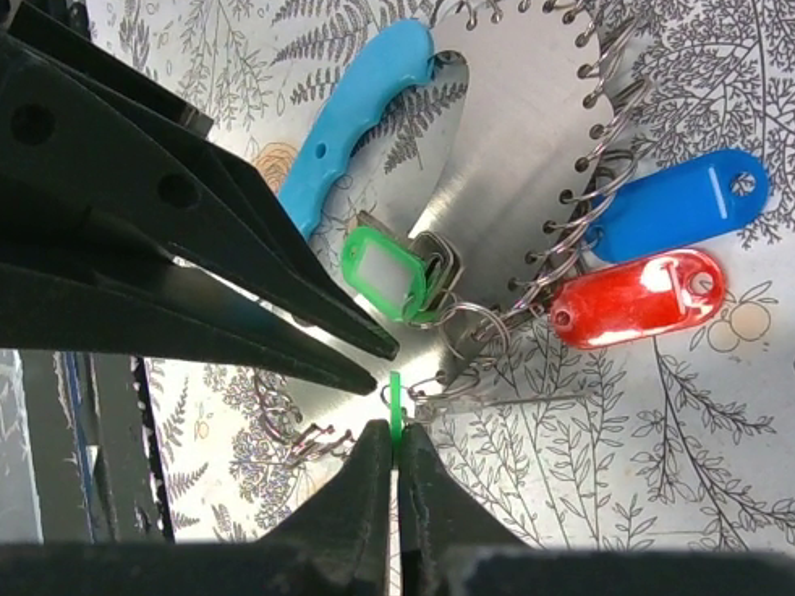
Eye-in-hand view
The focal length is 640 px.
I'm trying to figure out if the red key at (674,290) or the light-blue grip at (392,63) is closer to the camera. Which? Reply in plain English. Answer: Between the red key at (674,290) and the light-blue grip at (392,63), the one that comes first in depth is the red key.
